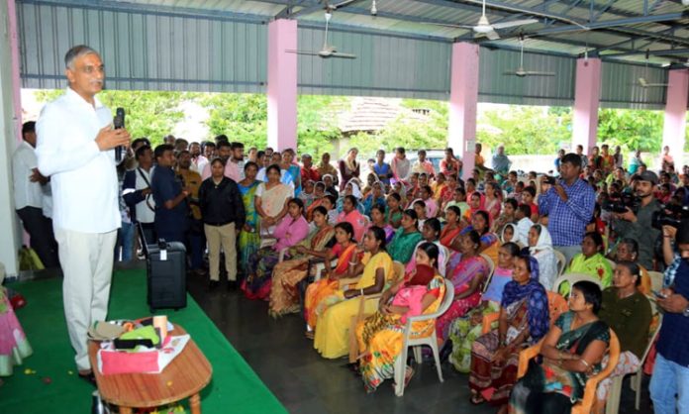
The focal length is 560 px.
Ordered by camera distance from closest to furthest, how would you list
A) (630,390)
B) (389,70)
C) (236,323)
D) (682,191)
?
(630,390)
(236,323)
(682,191)
(389,70)

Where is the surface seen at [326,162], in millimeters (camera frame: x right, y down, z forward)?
(-276, -664, 8500)

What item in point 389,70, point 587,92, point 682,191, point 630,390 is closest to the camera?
point 630,390

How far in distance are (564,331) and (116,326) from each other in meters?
2.11

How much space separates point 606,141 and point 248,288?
60.0 ft

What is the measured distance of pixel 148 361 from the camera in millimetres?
2133

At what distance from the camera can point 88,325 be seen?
262cm

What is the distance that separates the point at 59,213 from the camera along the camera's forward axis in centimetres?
246

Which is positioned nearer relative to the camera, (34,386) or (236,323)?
(34,386)

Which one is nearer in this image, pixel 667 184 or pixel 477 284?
pixel 477 284

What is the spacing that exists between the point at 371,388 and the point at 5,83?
4.04 metres

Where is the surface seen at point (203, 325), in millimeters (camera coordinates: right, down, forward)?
(-967, 811, 3863)

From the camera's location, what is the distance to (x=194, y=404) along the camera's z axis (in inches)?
83.8

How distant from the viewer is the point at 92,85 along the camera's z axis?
2.45 metres

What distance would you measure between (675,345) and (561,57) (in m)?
12.1

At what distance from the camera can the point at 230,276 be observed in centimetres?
545

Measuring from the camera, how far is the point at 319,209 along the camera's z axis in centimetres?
523

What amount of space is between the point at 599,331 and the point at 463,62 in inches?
370

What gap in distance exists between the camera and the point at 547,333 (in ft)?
9.69

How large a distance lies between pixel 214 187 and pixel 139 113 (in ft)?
37.5

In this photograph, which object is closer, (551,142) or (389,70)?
(389,70)

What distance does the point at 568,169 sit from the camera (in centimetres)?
423

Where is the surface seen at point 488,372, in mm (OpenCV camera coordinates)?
(825, 950, 3229)
